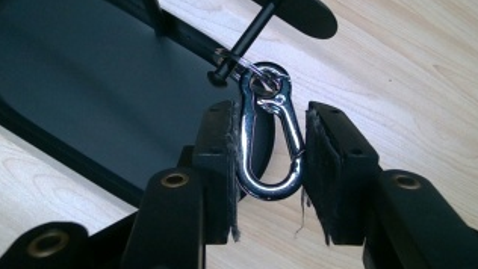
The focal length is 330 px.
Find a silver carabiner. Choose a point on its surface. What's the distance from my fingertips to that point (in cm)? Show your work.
Where the fingertips would meet: pixel (270, 136), depth ≈ 11.2 cm
Silver carabiner: pixel (265, 85), depth ≈ 9.5 cm
Forward = object depth − fingertip depth = 9.5 − 11.2 = -1.7 cm
Right of the fingertips ≈ -0.3 cm
Down from the fingertips ≈ -1.6 cm
Distance = √(forward² + right² + down²) = √((-1.7)² + (-0.3)² + (-1.6)²) = 2.4 cm
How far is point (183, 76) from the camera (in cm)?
30.9
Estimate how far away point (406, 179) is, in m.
0.073
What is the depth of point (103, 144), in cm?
29.4
